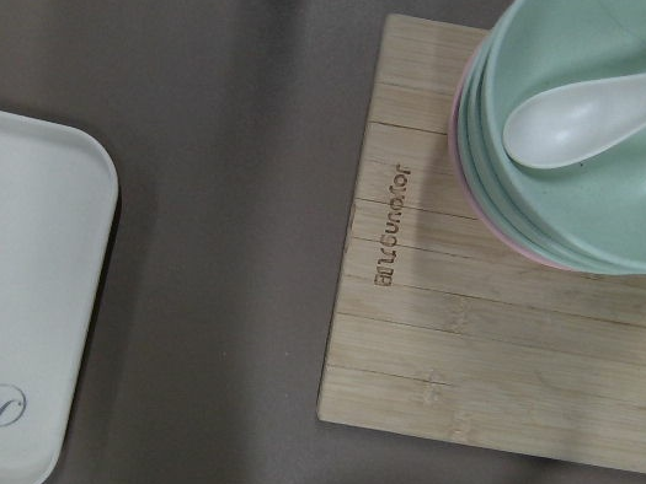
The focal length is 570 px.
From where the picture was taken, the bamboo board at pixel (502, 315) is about 33.1 cm away.
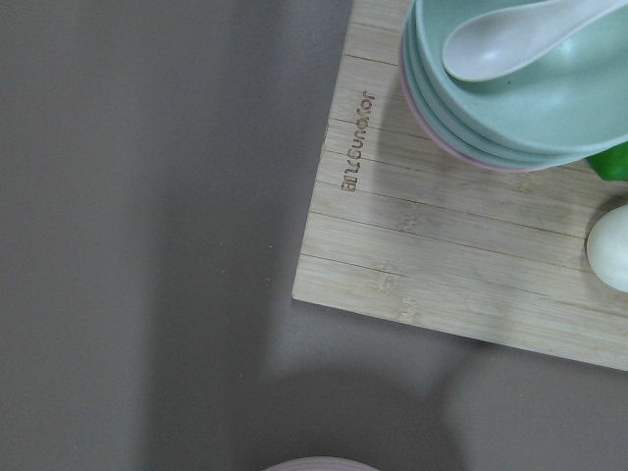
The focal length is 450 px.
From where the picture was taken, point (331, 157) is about 32.0 cm away.
